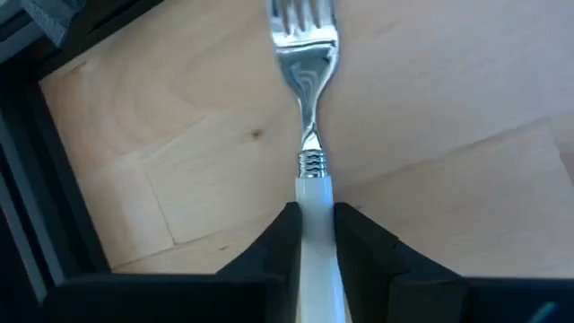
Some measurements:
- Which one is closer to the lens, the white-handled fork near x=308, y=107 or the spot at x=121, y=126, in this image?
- the white-handled fork near x=308, y=107
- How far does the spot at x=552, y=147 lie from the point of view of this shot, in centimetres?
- 9.2 cm
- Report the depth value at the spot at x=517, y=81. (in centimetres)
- 9.2 cm
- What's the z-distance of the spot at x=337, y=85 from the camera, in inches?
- 4.0 in
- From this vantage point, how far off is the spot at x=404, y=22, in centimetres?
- 9.5 cm
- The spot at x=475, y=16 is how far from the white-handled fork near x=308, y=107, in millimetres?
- 61 mm
